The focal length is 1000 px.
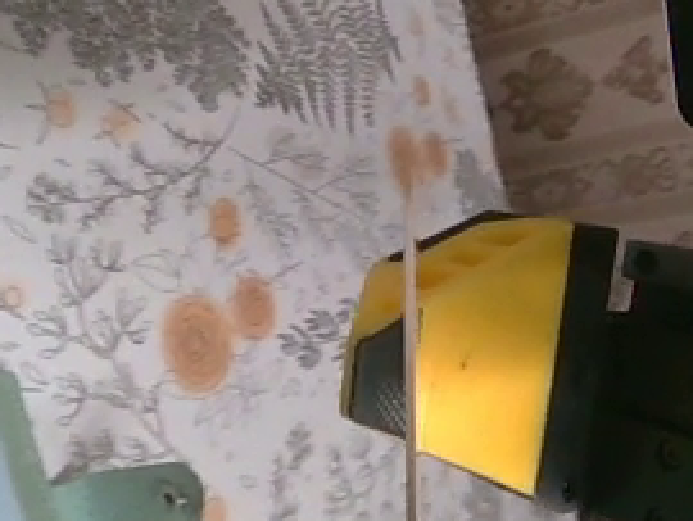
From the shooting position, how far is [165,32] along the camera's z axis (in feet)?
1.347

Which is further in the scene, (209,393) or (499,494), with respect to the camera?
(499,494)

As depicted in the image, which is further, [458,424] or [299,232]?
[299,232]

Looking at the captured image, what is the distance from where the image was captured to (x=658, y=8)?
680mm

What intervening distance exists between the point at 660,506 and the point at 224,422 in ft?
0.756

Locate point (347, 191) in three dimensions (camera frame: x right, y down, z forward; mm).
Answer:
(1, -36, 514)

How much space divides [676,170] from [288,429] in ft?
1.269

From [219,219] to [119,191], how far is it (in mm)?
57

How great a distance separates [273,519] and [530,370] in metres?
0.246

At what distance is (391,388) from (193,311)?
0.781 ft

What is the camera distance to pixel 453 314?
0.183 m

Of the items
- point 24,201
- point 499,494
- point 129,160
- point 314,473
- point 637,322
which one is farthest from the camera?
point 499,494

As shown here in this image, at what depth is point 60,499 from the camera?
328 mm

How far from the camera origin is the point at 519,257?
0.195 m

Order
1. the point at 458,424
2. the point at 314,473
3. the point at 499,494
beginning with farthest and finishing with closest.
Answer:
the point at 499,494 → the point at 314,473 → the point at 458,424

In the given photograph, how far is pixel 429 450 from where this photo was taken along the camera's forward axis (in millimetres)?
184

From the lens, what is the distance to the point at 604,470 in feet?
0.711

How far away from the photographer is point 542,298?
0.201 metres

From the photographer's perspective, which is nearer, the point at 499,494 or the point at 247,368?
the point at 247,368

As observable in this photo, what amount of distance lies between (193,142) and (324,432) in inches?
5.76

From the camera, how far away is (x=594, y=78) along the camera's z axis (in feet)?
2.336

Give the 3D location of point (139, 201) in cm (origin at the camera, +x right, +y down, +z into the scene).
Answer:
(-7.8, -2.2, 38.2)

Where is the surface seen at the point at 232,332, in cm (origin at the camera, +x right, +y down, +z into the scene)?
(-4.7, 3.0, 41.7)
